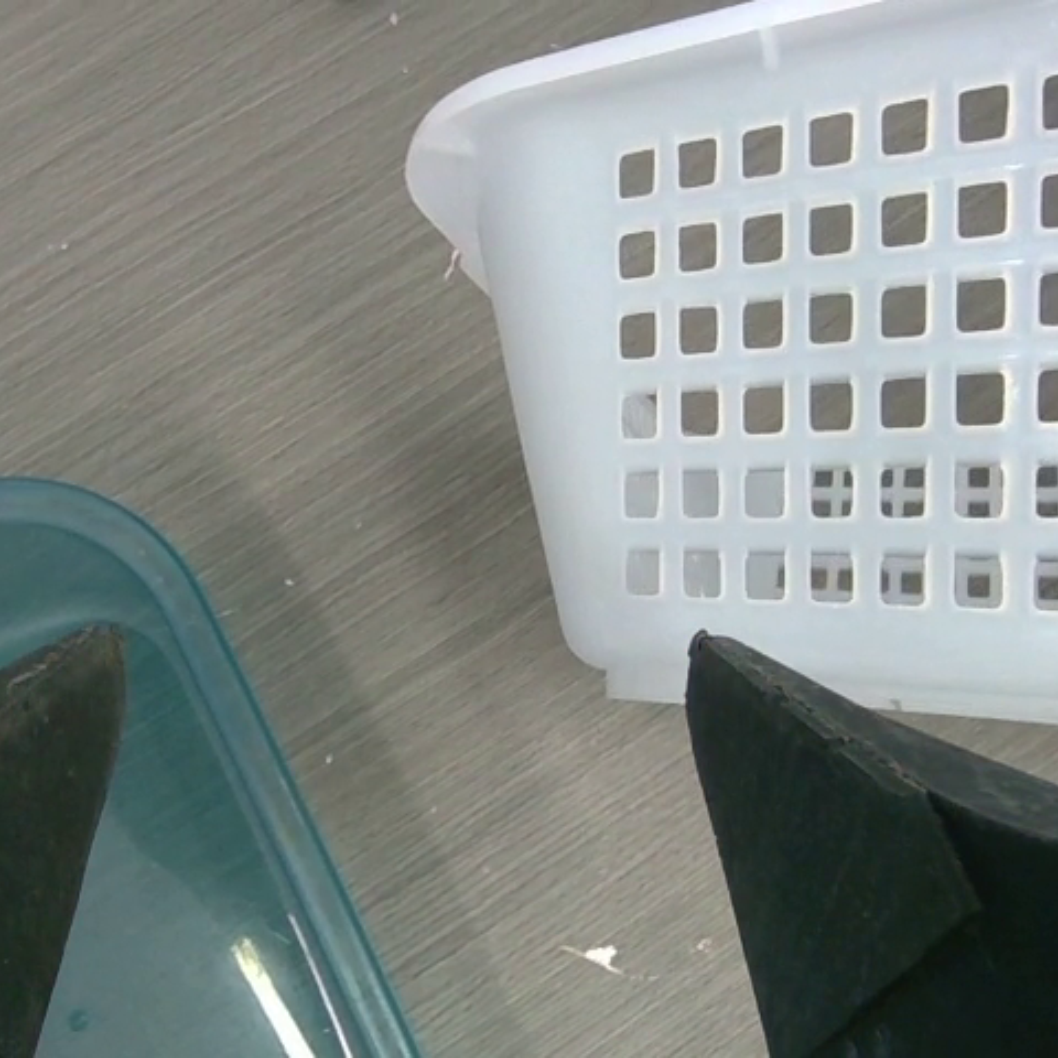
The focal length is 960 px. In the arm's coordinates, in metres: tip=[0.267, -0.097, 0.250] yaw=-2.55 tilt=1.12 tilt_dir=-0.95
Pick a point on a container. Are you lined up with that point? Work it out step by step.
Container: at (221, 964)
Going straight down, the gripper lands at: (445, 724)
Offset right in the image ≈ -0.087 m
Offset up in the image ≈ -0.091 m
Image right, in the arm's axes = (cos(yaw), sin(yaw)) = (cos(-2.55), sin(-2.55)) = (-0.830, -0.558)
Image up, in the arm's axes = (-sin(yaw), cos(yaw)) = (0.558, -0.830)
Move = offset right * image right + offset up * image up = -0.087 * (-0.830, -0.558) + (-0.091) * (0.558, -0.830) = (0.021, 0.124) m
Target = tip + move = (0.267, -0.097) + (0.021, 0.124) = (0.288, 0.027) m
Distance to move = sqrt(0.021^2 + 0.124^2) = 0.126 m
Lined up (within 0.02 m)? 0.126 >= 0.02, so no
